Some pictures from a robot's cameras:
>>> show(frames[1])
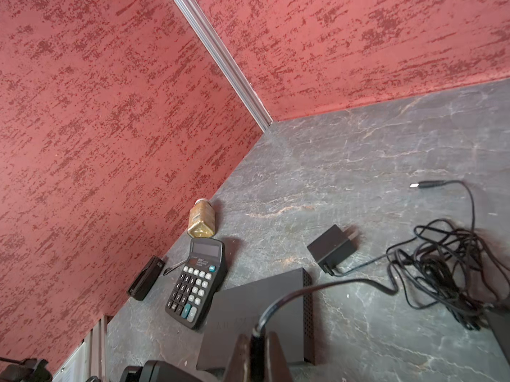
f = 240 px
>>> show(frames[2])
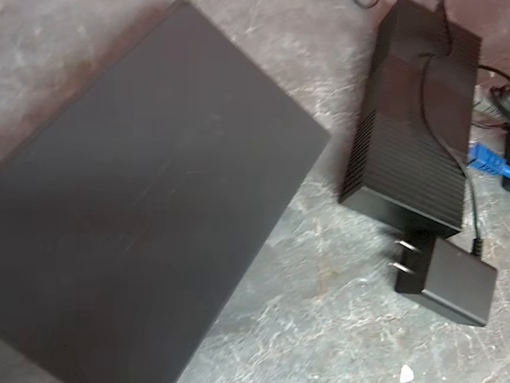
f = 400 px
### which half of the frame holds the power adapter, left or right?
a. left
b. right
b

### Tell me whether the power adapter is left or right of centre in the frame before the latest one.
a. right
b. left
a

